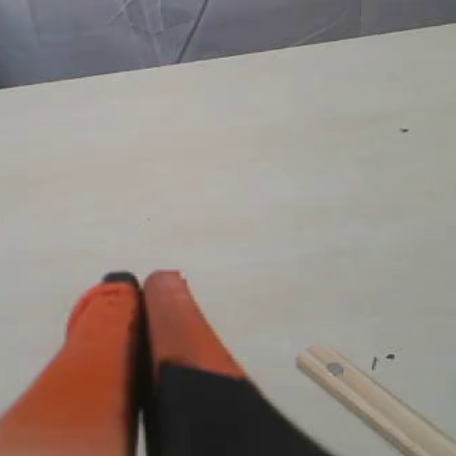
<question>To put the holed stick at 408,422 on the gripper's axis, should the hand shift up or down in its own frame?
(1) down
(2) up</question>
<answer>(1)</answer>
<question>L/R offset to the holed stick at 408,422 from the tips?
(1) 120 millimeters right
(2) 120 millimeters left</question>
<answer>(1)</answer>
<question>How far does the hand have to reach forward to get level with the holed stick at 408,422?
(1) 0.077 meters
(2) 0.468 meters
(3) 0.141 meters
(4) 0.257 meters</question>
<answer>(3)</answer>
